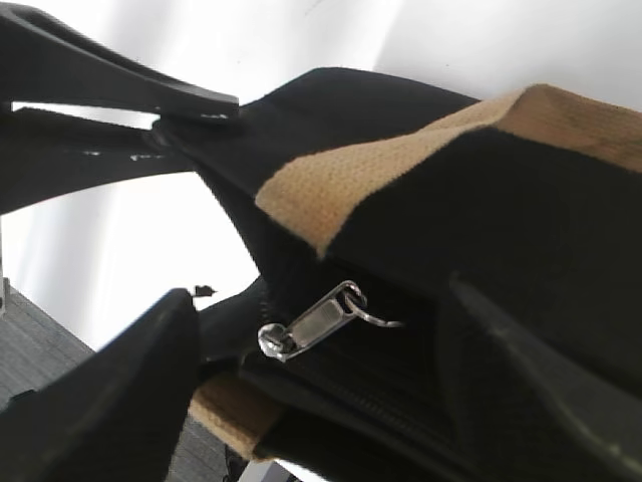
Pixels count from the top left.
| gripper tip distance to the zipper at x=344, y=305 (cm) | 1.4 |
